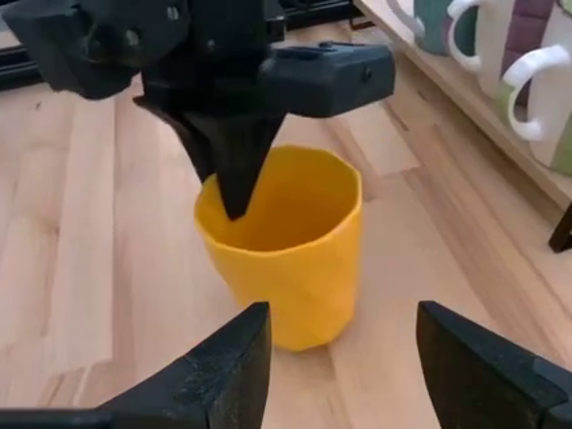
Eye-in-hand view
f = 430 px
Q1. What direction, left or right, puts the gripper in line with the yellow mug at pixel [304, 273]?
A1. left

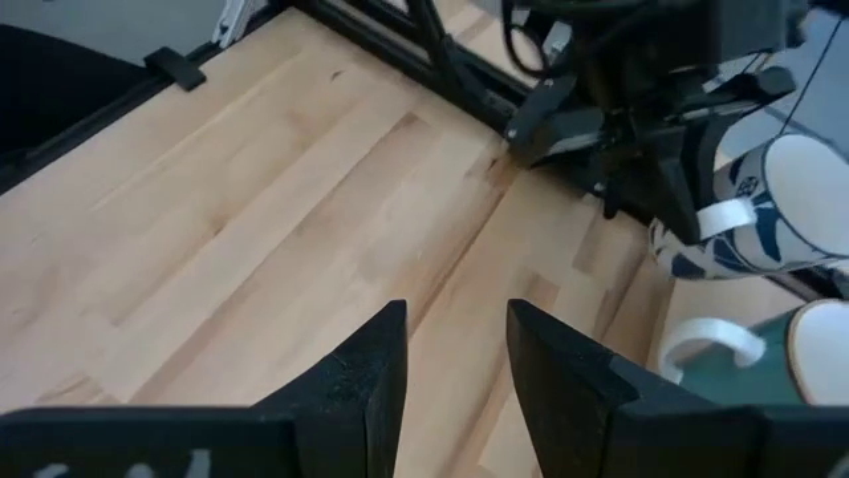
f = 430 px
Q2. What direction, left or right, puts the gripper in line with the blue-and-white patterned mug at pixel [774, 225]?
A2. right

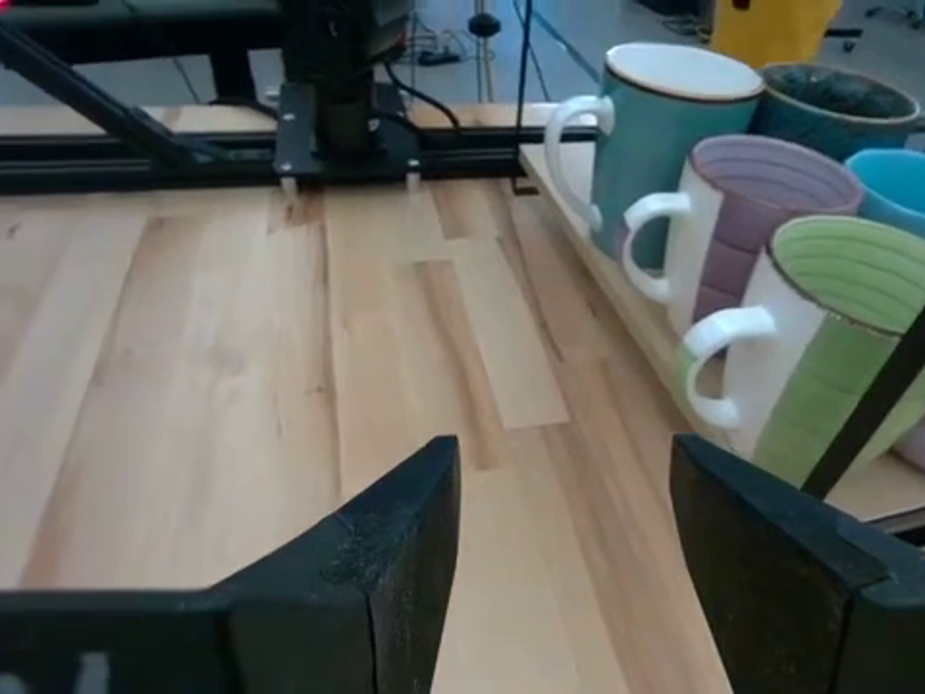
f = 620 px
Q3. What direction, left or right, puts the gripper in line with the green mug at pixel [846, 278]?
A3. right

